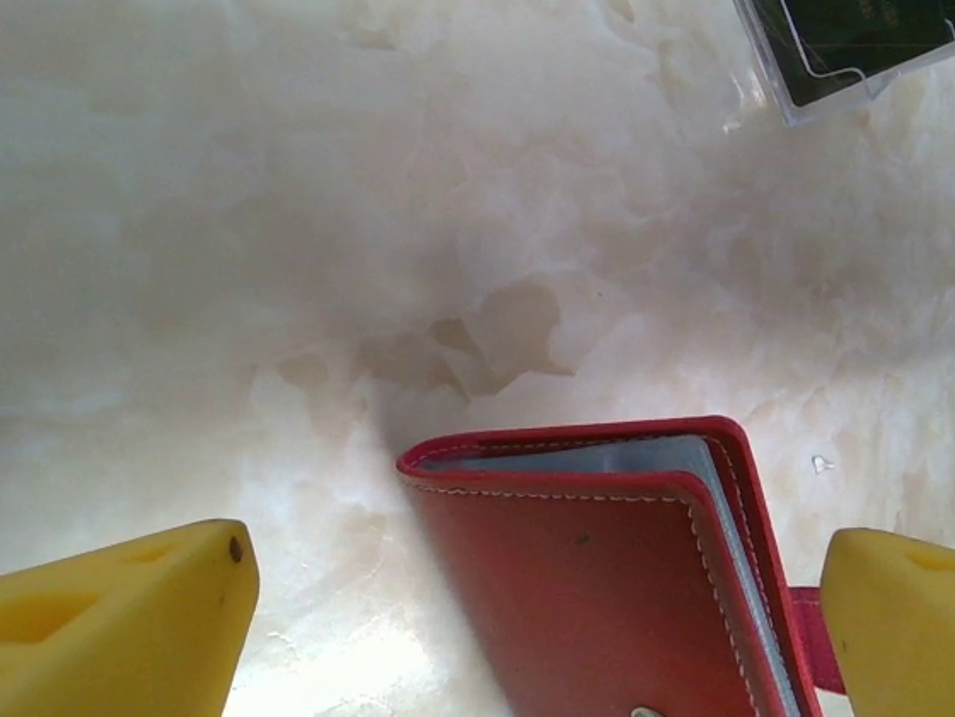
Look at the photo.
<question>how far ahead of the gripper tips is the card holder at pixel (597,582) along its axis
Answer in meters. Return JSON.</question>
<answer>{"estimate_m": 0.016}</answer>
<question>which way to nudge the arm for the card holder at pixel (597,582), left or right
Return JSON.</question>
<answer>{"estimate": "right"}</answer>
